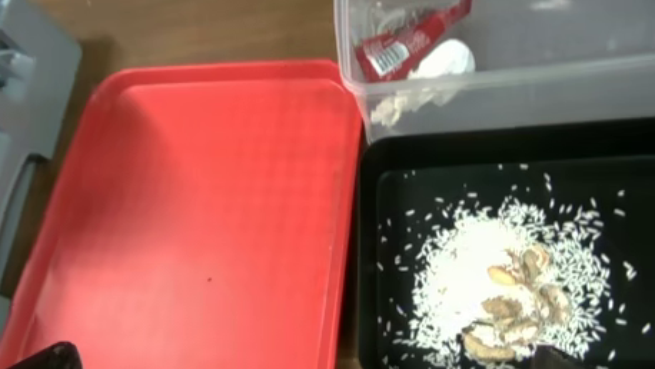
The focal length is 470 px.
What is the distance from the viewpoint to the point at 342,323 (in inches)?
13.83

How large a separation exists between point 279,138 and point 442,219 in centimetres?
16.6

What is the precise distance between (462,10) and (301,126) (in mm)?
174

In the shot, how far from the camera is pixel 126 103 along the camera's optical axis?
49.3 centimetres

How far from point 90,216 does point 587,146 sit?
438 millimetres

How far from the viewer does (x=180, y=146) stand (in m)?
0.453

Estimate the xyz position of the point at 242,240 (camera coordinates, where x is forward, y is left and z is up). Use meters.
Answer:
(0.397, 0.074, -0.049)

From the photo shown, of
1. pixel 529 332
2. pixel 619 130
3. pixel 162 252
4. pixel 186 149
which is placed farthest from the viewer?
pixel 186 149

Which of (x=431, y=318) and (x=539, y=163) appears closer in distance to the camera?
(x=431, y=318)

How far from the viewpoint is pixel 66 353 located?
0.086 m

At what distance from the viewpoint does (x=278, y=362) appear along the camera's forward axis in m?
0.348

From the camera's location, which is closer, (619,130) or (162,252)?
(619,130)

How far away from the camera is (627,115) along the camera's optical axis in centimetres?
33.4

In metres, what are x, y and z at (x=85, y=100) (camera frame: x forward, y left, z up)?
(0.512, 0.274, 0.095)

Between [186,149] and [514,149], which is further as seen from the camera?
[186,149]

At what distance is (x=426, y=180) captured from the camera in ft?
1.267

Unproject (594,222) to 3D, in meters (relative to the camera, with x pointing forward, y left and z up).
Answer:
(0.346, -0.194, -0.028)

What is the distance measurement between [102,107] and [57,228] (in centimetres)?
14.0

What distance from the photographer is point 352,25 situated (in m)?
0.370

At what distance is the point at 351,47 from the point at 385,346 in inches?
8.69

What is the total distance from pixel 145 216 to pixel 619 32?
45.0 centimetres

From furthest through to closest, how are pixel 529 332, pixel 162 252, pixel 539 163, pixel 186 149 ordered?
1. pixel 186 149
2. pixel 162 252
3. pixel 539 163
4. pixel 529 332

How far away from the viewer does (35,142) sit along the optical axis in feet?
1.523
